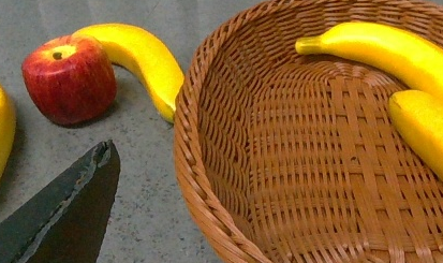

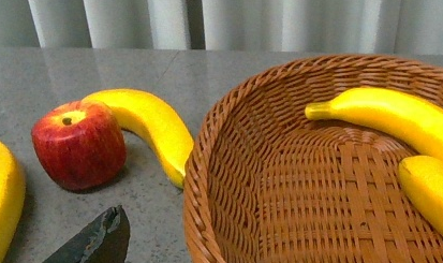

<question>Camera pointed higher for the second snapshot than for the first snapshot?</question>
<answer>yes</answer>
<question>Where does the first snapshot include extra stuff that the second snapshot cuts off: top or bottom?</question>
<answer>bottom</answer>
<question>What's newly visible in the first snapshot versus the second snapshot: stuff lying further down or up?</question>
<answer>down</answer>
